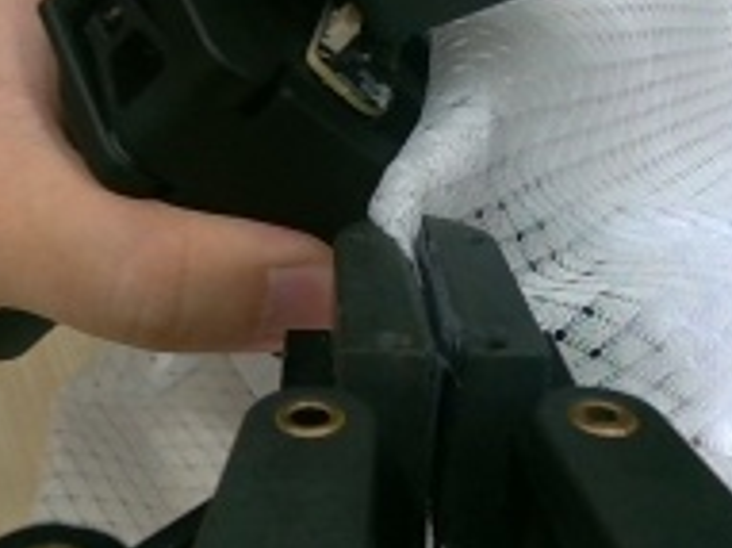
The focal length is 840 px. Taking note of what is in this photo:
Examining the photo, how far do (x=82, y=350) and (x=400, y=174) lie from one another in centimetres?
17.3

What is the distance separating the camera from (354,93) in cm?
9.6

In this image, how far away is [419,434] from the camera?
0.096 m

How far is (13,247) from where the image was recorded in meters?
0.091

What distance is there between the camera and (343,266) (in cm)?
10.8

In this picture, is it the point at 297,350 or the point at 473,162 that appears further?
the point at 473,162

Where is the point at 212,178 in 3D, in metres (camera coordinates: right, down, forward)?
(-0.017, -0.011, 0.093)

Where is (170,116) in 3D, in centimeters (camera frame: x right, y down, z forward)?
(-2.1, -1.7, 8.7)

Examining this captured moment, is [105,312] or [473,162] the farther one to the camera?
[473,162]

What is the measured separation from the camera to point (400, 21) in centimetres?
9.1

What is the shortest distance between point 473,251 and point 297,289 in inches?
1.26

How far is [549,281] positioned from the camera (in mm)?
183

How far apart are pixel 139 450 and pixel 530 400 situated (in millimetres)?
141

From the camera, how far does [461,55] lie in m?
0.153

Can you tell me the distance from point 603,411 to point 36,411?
189 millimetres

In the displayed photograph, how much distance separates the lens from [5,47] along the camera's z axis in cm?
9.8

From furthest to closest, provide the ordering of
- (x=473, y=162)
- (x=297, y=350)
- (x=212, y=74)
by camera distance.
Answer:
1. (x=473, y=162)
2. (x=297, y=350)
3. (x=212, y=74)

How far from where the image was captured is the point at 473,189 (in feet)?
0.495

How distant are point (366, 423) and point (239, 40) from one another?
0.042 meters

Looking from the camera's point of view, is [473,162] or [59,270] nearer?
[59,270]

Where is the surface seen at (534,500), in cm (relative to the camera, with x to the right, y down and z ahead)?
(1.8, 2.4, 9.0)

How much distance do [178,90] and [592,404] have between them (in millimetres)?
55

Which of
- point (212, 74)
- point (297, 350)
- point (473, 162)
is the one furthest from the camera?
point (473, 162)
